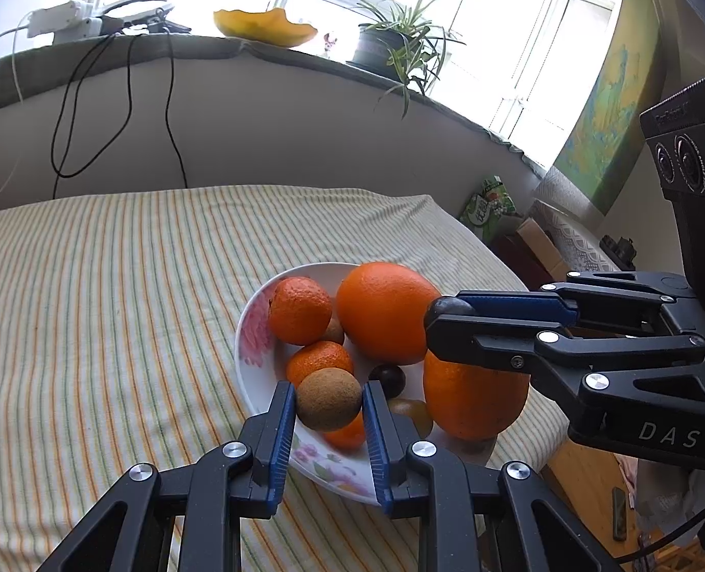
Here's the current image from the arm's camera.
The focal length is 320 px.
Could you estimate how far the white flowered plate at (250,328) is from the camera?
6.7 inches.
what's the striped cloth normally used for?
covering a table
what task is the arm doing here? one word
picking
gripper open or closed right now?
closed on a round brown object
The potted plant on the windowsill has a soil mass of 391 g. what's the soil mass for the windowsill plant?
391 g
Which one's further back, the point at (260,447) or the round brown fruit at (329,399)?
The round brown fruit at (329,399).
